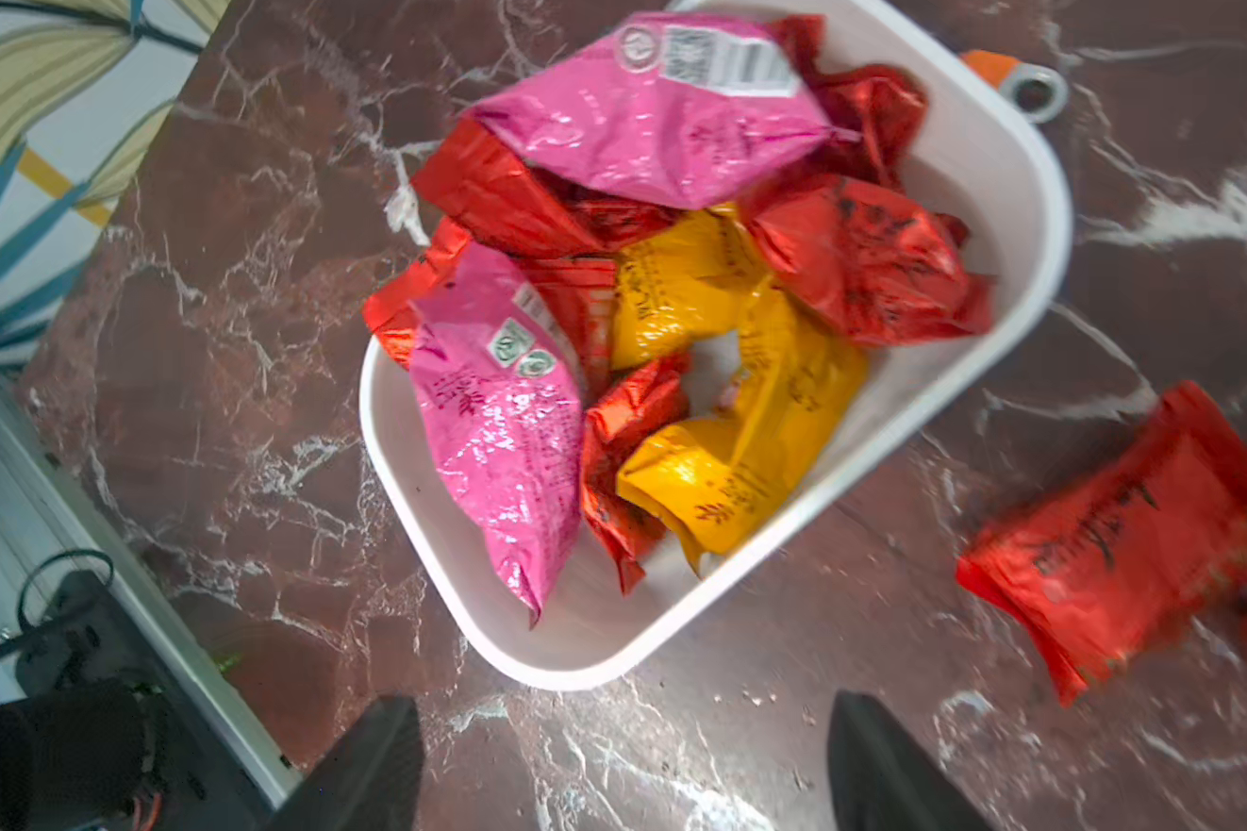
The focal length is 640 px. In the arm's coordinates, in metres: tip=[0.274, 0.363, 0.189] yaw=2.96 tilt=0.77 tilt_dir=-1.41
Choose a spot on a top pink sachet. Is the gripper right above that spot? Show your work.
Top pink sachet: at (652, 110)
Going straight down, the gripper lands at: (756, 610)
Offset right in the image ≈ -0.016 m
Offset up in the image ≈ 0.152 m
Image right, in the arm's axes = (cos(yaw), sin(yaw)) = (cos(2.96), sin(2.96)) = (-0.984, 0.181)
Image up, in the arm's axes = (-sin(yaw), cos(yaw)) = (-0.181, -0.984)
Move = offset right · image right + offset up · image up = -0.016 · (-0.984, 0.181) + 0.152 · (-0.181, -0.984) = (-0.012, -0.152) m
Target = tip + move = (0.274, 0.363) + (-0.012, -0.152) = (0.262, 0.211) m
Length of the move = √((-0.012)² + (-0.152)²) = 0.152 m
Lined up (within 0.02 m)? 0.152 ≥ 0.02, so no
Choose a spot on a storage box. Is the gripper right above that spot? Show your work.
Storage box: at (1039, 228)
Going straight down, the gripper lands at: (756, 610)
Offset right in the image ≈ 0.096 m
Offset up in the image ≈ 0.111 m
Image right, in the arm's axes = (cos(yaw), sin(yaw)) = (cos(2.96), sin(2.96)) = (-0.984, 0.181)
Image up, in the arm's axes = (-sin(yaw), cos(yaw)) = (-0.181, -0.984)
Move = offset right · image right + offset up · image up = 0.096 · (-0.984, 0.181) + 0.111 · (-0.181, -0.984) = (-0.115, -0.092) m
Target = tip + move = (0.274, 0.363) + (-0.115, -0.092) = (0.159, 0.271) m
Length of the move = √((-0.115)² + (-0.092)²) = 0.147 m
Lined up (within 0.02 m)? 0.147 ≥ 0.02, so no
